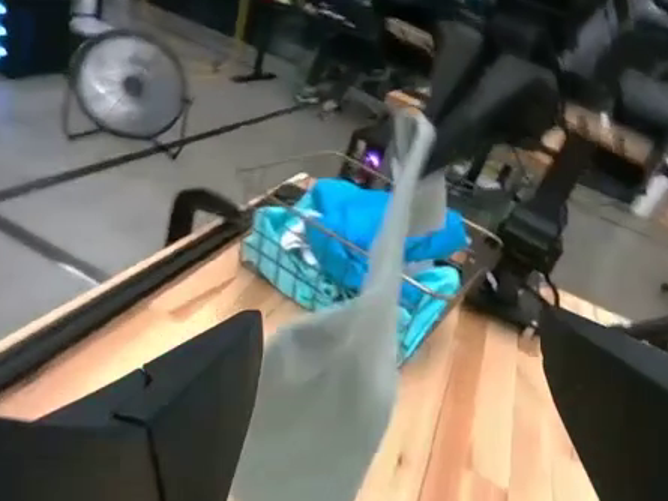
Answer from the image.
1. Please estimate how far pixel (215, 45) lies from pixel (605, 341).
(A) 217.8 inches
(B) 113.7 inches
A
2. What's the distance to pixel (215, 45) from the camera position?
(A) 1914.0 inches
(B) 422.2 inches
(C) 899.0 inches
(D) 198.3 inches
D
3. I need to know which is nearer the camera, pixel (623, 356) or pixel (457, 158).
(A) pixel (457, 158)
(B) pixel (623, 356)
B
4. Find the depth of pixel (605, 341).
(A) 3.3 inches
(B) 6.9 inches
A
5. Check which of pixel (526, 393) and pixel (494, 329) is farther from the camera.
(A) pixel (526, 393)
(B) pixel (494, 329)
B
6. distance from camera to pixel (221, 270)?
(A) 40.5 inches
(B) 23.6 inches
B
